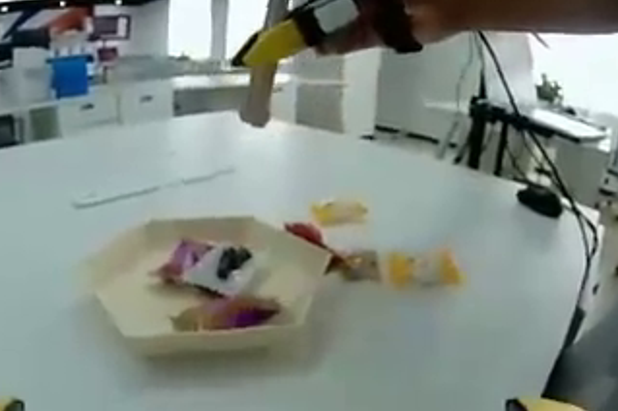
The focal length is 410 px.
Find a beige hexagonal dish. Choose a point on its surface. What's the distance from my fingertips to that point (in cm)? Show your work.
Where the fingertips would meet: at (255, 389), depth ≈ 12.4 cm
Beige hexagonal dish: at (136, 301), depth ≈ 34.2 cm
Forward = object depth - fingertip depth = 34.2 - 12.4 = 21.8 cm
Right of the fingertips ≈ -10.8 cm
Down from the fingertips ≈ 1.1 cm
Straight-line distance = √(forward² + right² + down²) = √(21.8² + (-10.8)² + 1.1²) = 24.4 cm
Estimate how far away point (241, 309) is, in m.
0.319
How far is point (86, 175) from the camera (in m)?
0.711
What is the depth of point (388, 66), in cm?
488.1
